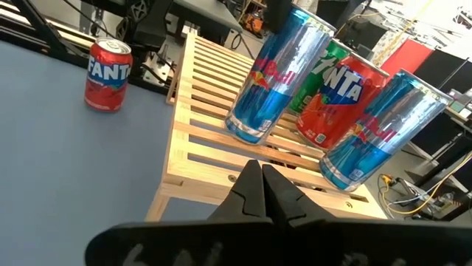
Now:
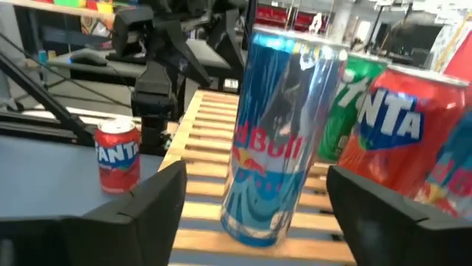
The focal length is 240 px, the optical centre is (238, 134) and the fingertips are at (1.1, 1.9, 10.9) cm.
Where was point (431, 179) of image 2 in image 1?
[358, 122]
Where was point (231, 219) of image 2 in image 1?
[235, 120]
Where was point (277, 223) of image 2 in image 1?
[264, 127]
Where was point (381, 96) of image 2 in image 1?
[343, 70]
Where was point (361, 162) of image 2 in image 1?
[319, 111]
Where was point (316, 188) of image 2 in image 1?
[284, 125]
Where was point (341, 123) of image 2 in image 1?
[309, 85]
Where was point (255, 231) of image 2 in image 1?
[249, 128]
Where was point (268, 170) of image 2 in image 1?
[271, 88]
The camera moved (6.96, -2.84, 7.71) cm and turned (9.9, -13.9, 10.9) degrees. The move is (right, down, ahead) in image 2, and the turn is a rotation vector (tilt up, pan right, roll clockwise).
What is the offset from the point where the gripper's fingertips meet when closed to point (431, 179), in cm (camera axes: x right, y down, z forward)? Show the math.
Same point in image 1: (358, 122)
Lens distortion: small
Corrected for the turn = (358, 122) rotated by (-9.9, 13.9, -10.9) degrees = (441, 132)
Parallax in y = 132 - 179 = -47 px
Pixels from centre = 132 - 134 = -2 px
Depth = (focal length · move down - pixels from centre · move ahead) / parallax = (240 · (-2.84) - (-2) · 7.71) / (-47) = (-681.6 - (-15.42)) / (-47) = -666.18 / (-47) = 14.2 cm
Right of the camera ≈ 11.6 cm
Down from the camera ≈ 2.8 cm
Offset = (right, down, depth) - fingertips = (11.6, 2.8, 14.2) - (1.1, 1.9, 10.9) = (10.5, 0.9, 3.3) cm
Between the fingers? no
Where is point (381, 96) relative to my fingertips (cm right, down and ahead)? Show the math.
Same point in image 1: (343, 70)
Lens distortion: small
Corrected for the turn = (343, 70) rotated by (-9.9, 13.9, -10.9) degrees = (403, 81)
Parallax in x = 403 - 381 = 22 px
Pixels from centre = 403 - 238 = 165 px
Depth = (focal length · move right - pixels from centre · move ahead) / parallax = (240 · 6.96 - 165 · 7.71) / 22 = (1670.4 - 1272.15) / 22 = 398.25 / 22 = 18.1 cm
Right of the camera ≈ 10.9 cm
Down from the camera ≈ -2.9 cm
Offset = (right, down, depth) - fingertips = (10.9, -2.9, 18.1) - (1.1, 1.9, 10.9) = (9.8, -4.8, 7.2) cm
Between the fingers? no
